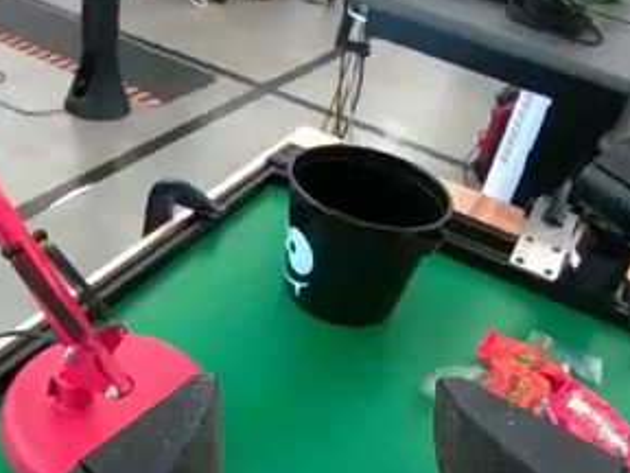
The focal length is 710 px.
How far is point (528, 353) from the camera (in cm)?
61.9
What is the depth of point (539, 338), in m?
0.665
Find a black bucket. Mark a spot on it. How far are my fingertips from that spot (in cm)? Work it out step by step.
Where the fingertips would meet: at (332, 407), depth ≈ 11.0 cm
Black bucket: at (370, 202), depth ≈ 69.2 cm
Ahead = object depth - fingertip depth = 69.2 - 11.0 = 58.2 cm
Right of the fingertips ≈ 9.1 cm
Down from the fingertips ≈ -9.7 cm
Total distance = √(ahead² + right² + down²) = √(58.2² + 9.1² + (-9.7)²) = 59.7 cm
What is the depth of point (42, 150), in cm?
250.8
